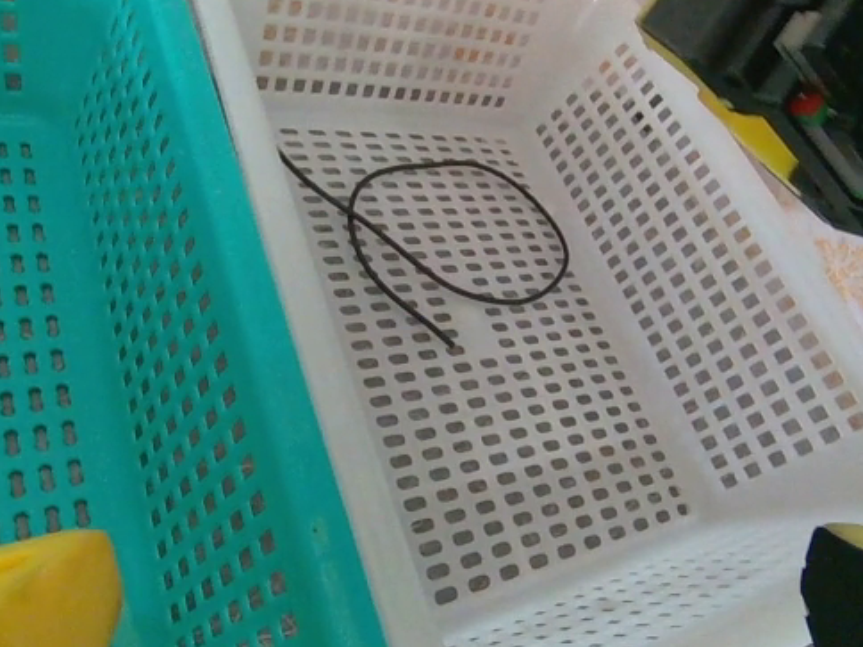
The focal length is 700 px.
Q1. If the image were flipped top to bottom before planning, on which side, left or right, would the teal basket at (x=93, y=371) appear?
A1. left

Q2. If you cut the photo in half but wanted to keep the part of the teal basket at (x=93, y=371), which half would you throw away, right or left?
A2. right

